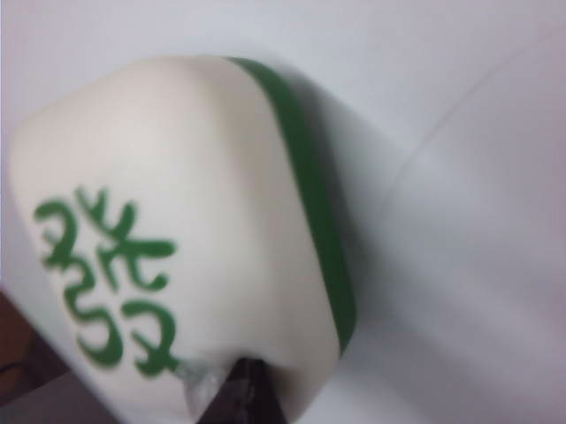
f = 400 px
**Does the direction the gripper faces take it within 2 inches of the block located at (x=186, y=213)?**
yes

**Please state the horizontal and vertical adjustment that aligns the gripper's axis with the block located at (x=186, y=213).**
left: 0.6 inches, up: 1.3 inches

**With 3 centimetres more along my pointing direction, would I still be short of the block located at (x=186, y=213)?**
no

